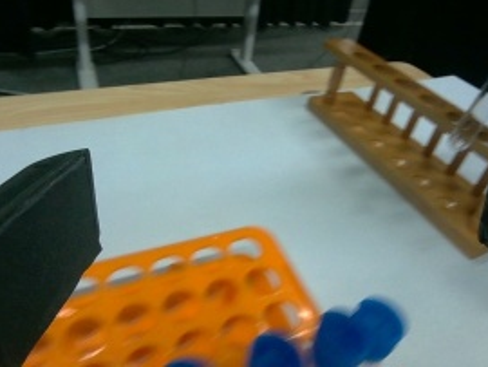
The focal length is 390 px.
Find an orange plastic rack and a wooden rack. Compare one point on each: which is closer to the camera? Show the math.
Orange plastic rack: pixel (176, 301), depth ~ 19.8 cm
Wooden rack: pixel (447, 196), depth ~ 35.0 cm
Depths: 19.8 < 35.0
Closer: orange plastic rack
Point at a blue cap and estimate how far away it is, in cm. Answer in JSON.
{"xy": [376, 320], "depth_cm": 12.7}
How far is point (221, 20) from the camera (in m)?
2.327
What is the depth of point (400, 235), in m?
0.323
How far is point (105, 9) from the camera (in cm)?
161.1
